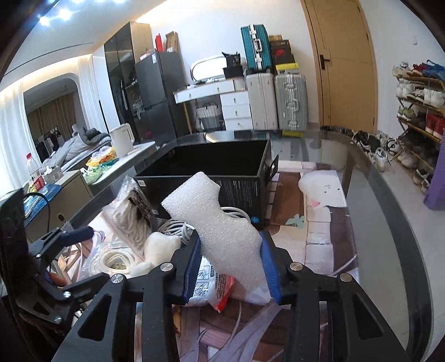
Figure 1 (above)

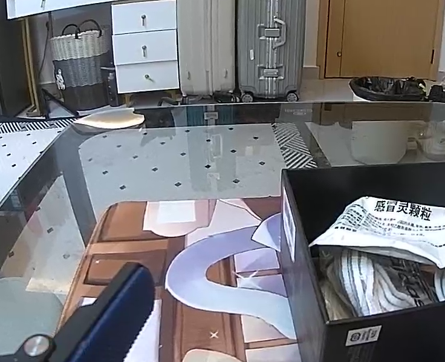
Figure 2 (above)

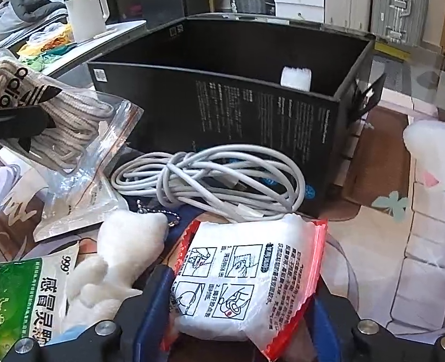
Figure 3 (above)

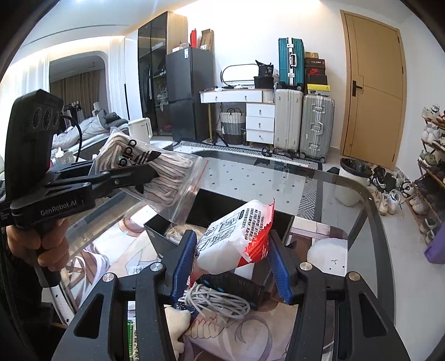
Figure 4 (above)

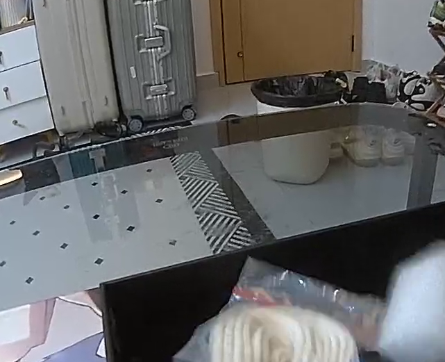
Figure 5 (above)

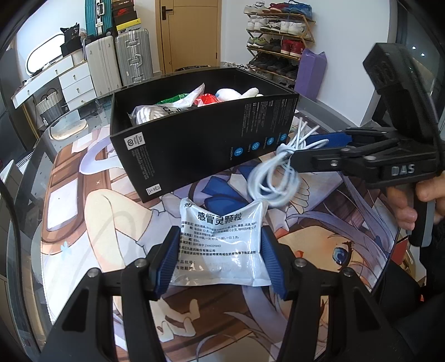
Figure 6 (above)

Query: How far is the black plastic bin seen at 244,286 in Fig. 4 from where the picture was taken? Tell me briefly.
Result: The depth is 6.1 inches.
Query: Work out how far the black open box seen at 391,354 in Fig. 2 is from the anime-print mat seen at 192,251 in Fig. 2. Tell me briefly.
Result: Approximately 6.6 inches.
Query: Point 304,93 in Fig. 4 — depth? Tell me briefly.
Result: Point 304,93 in Fig. 4 sits about 59.1 inches away.
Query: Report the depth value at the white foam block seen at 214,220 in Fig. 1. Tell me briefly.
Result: Somewhere near 4.3 inches.
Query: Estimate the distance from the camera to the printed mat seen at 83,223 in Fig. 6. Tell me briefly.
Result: Roughly 5.0 inches.
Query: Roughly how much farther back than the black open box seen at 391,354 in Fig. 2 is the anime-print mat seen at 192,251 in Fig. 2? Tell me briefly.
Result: Estimated 5.6 inches.
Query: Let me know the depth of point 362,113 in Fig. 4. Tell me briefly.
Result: It's about 59.8 inches away.
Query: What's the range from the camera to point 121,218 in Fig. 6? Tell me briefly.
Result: Close to 5.3 inches.
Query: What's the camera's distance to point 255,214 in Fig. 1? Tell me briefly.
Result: 7.0 inches.
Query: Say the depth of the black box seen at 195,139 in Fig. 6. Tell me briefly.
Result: Its depth is about 5.0 inches.
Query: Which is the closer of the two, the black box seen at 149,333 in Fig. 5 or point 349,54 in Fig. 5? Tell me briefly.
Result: the black box seen at 149,333 in Fig. 5
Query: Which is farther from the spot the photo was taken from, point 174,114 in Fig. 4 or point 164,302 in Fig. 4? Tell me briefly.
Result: point 174,114 in Fig. 4
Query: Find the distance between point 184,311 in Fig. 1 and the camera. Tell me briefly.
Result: The depth is 5.0 inches.
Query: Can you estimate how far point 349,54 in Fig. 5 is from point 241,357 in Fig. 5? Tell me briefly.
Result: Roughly 106.1 inches.
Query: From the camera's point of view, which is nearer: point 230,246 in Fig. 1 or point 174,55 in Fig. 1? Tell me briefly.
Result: Point 230,246 in Fig. 1, by the look of it.
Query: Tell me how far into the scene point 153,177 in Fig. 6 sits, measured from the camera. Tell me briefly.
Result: I'd estimate 5.2 inches.
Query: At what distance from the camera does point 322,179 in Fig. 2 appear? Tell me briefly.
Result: It's about 8.4 inches away.
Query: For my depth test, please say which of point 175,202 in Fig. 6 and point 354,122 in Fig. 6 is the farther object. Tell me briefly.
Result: Point 354,122 in Fig. 6 is more distant.
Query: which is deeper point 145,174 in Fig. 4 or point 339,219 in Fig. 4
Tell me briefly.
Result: I'd go with point 339,219 in Fig. 4.
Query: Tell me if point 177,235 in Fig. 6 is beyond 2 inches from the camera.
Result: yes
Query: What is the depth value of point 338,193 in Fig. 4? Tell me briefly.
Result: Approximately 16.7 inches.
